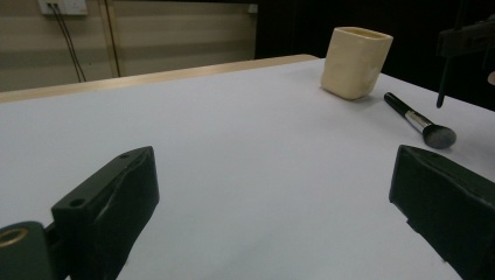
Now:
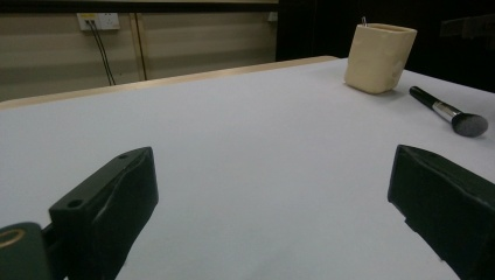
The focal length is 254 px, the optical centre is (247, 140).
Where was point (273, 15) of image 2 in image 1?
[253, 7]
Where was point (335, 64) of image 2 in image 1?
[313, 65]
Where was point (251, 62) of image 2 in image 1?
[230, 55]
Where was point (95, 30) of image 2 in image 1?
[58, 15]
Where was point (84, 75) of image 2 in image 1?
[48, 63]
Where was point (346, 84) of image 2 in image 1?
[322, 88]
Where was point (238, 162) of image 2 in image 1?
[204, 180]
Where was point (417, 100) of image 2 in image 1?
[391, 108]
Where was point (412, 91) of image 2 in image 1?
[387, 98]
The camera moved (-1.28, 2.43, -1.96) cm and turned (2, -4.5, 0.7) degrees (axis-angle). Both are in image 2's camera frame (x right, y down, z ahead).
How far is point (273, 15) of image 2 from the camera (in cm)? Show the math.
Match in image 1: (253, 7)
Lens distortion: small
Without the rotation = (253, 7) rotated by (-2, 4.5, -0.7) degrees = (271, 17)
Shift in x = 271 − 273 = -2 px, too small to triangulate
Estimated depth ≈ 178.4 cm
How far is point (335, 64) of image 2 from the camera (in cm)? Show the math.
Match in image 1: (313, 65)
Lens distortion: small
Without the rotation = (313, 65) rotated by (-2, 4.5, -0.7) degrees = (333, 72)
Shift in y = 72 − 64 = 8 px, too small to triangulate
Estimated depth ≈ 61.9 cm
